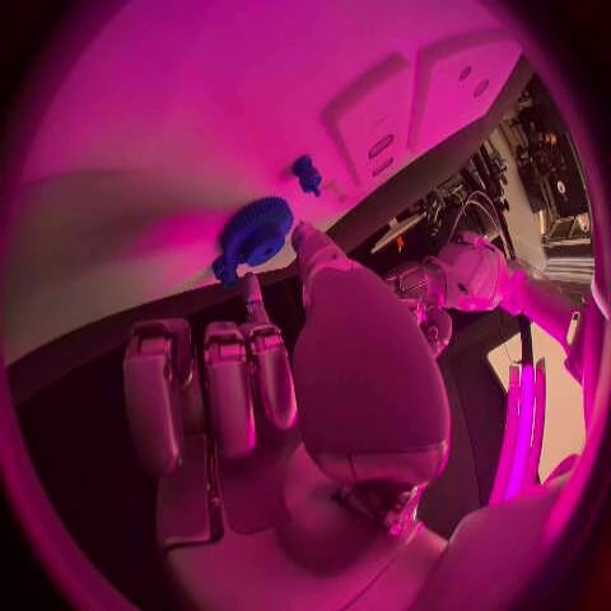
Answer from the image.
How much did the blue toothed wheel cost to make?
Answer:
I can't tell what the blue toothed wheel cost from a photo.
camera-to-spot at (269, 236) minus camera-to-spot at (245, 149)? (Unit: m) Just the number.
Answer:
0.052
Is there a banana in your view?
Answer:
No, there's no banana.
distance from camera to the gear located at (259, 231)? (Unit: m) Just the number.
Answer:
0.116
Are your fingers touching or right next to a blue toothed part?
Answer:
Yes, your fingertips are at the edge of a blue toothed part.
